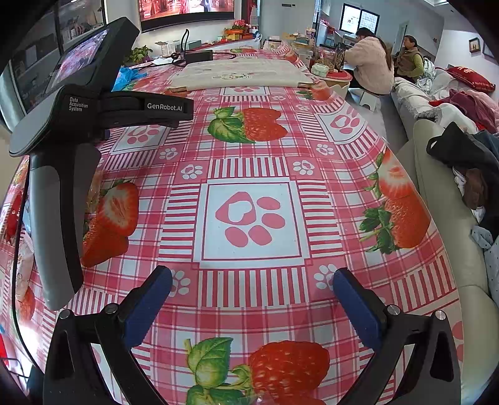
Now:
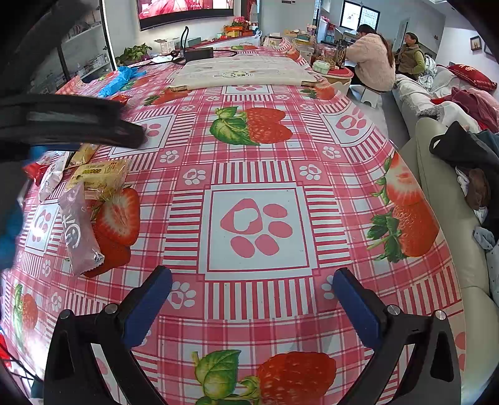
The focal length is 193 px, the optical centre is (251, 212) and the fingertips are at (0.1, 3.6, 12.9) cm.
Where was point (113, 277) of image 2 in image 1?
[110, 266]
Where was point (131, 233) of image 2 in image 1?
[129, 224]
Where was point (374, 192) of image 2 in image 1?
[367, 186]
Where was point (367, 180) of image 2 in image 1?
[360, 175]
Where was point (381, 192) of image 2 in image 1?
[373, 187]
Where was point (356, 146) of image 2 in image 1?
[349, 144]
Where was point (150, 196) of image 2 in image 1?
[149, 189]
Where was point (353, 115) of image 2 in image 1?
[347, 115]
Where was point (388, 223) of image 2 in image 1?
[380, 216]
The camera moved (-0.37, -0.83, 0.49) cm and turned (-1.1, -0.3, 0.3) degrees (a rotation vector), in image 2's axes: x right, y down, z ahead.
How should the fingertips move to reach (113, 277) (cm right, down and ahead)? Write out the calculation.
Same point in image 1: (110, 266)
Lens distortion: too large to triangulate
Depth ≈ 10.6 cm
Right of the camera ≈ -9.8 cm
Down from the camera ≈ 4.6 cm
Offset = (right, down, depth) - fingertips = (-9.8, 4.6, 10.6) - (0.1, 3.6, 12.9) = (-9.9, 1.0, -2.3) cm
Between the fingers? no
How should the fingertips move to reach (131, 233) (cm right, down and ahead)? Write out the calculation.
Same point in image 1: (129, 224)
Lens distortion: too large to triangulate
Depth ≈ 12.5 cm
Right of the camera ≈ -9.1 cm
Down from the camera ≈ 1.6 cm
Offset = (right, down, depth) - fingertips = (-9.1, 1.6, 12.5) - (0.1, 3.6, 12.9) = (-9.2, -2.0, -0.4) cm
Between the fingers? no
